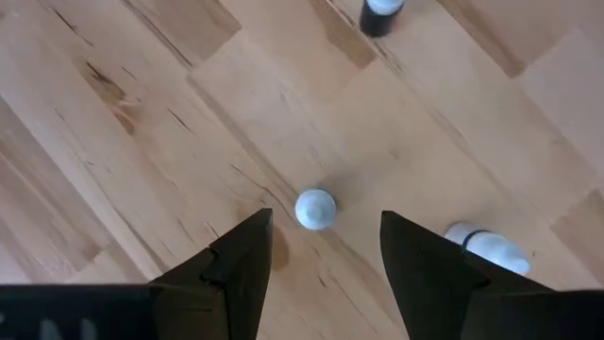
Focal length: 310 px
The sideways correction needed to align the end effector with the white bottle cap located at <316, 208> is 0.5 centimeters left.
